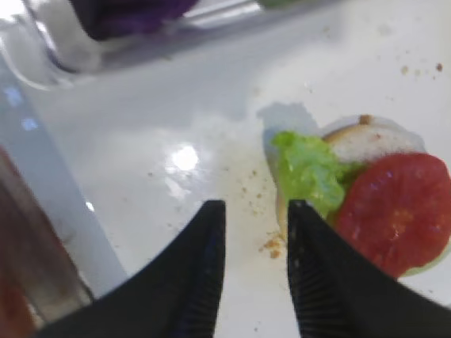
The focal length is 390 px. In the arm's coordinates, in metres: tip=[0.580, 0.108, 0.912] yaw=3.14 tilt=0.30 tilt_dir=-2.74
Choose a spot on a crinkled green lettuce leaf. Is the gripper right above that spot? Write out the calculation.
Crinkled green lettuce leaf: at (312, 176)
Going straight down, the gripper lands at: (215, 159)
Error right in the image ≈ 0.038 m
Error up in the image ≈ -0.002 m
Image right, in the arm's axes = (cos(yaw), sin(yaw)) = (cos(3.14), sin(3.14)) = (-1.000, 0.002)
Image up, in the arm's axes = (-sin(yaw), cos(yaw)) = (-0.002, -1.000)
Move = error right × image right + error up × image up = 0.038 × (-1.000, 0.002) + (-0.002) × (-0.002, -1.000) = (-0.038, 0.002) m
Target = tip + move = (0.580, 0.108) + (-0.038, 0.002) = (0.542, 0.110) m
Distance to move = √((-0.038)² + 0.002²) = 0.038 m
Lined up (within 0.02 m)? 0.038 ≥ 0.02, so no
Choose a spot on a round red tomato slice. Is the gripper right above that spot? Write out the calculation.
Round red tomato slice: at (397, 214)
Going straight down, the gripper lands at: (215, 159)
Error right in the image ≈ 0.083 m
Error up in the image ≈ -0.027 m
Image right, in the arm's axes = (cos(yaw), sin(yaw)) = (cos(3.14), sin(3.14)) = (-1.000, 0.002)
Image up, in the arm's axes = (-sin(yaw), cos(yaw)) = (-0.002, -1.000)
Move = error right × image right + error up × image up = 0.083 × (-1.000, 0.002) + (-0.027) × (-0.002, -1.000) = (-0.083, 0.027) m
Target = tip + move = (0.580, 0.108) + (-0.083, 0.027) = (0.497, 0.135) m
Distance to move = √((-0.083)² + 0.027²) = 0.087 m
Lined up (within 0.02 m)? 0.087 ≥ 0.02, so no
